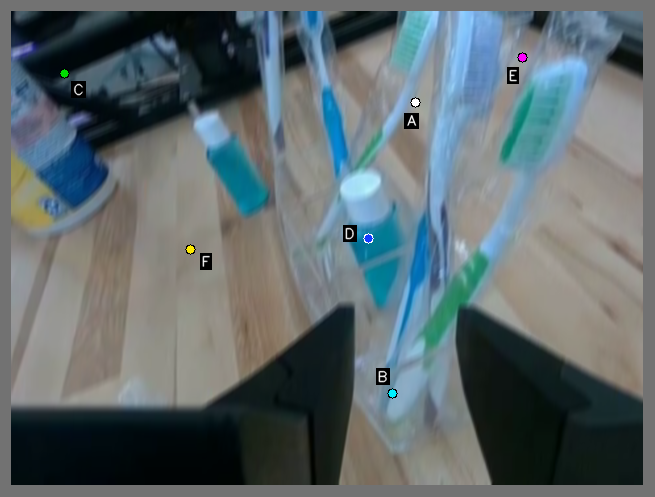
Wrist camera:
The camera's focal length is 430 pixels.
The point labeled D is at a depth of 9.3 in.
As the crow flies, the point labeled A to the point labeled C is 30.6 in.
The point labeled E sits 17.3 in from the camera.
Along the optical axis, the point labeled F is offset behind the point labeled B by 7.1 in.
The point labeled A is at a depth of 17.5 in.
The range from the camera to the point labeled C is 34.8 in.
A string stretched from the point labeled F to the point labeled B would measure 9.8 in.
